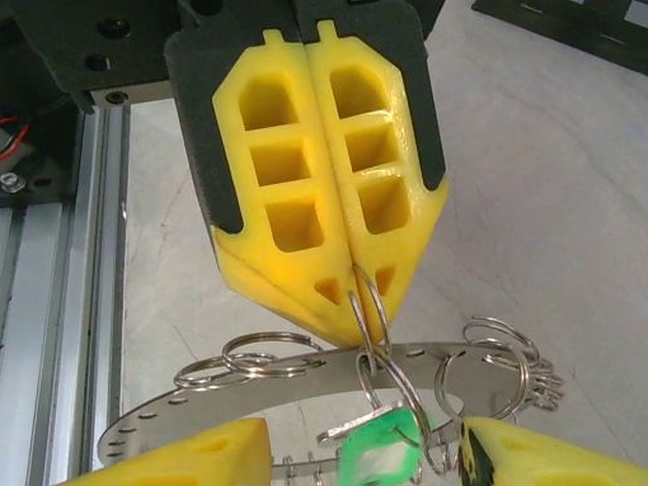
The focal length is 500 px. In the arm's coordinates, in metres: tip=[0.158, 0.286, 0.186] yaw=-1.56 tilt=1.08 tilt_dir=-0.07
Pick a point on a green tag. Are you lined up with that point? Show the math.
Green tag: pixel (378, 458)
Going straight down, the gripper lands at: (343, 485)
Gap right in the picture ≈ 0.008 m
Gap up in the picture ≈ 0.006 m
Picture right, in the arm's axes = (cos(yaw), sin(yaw)) = (cos(-1.56), sin(-1.56)) = (0.011, -1.000)
Picture up, in the arm's axes = (-sin(yaw), cos(yaw)) = (1.000, 0.011)
Move = gap right × picture right + gap up × picture up = 0.008 × (0.011, -1.000) + 0.006 × (1.000, 0.011) = (0.006, -0.008) m
Goal = tip + move = (0.158, 0.286) + (0.006, -0.008) = (0.164, 0.278) m
Length of the move = √(0.006² + (-0.008)²) = 0.010 m
Lined up (within 0.02 m)? 0.010 < 0.02, so yes
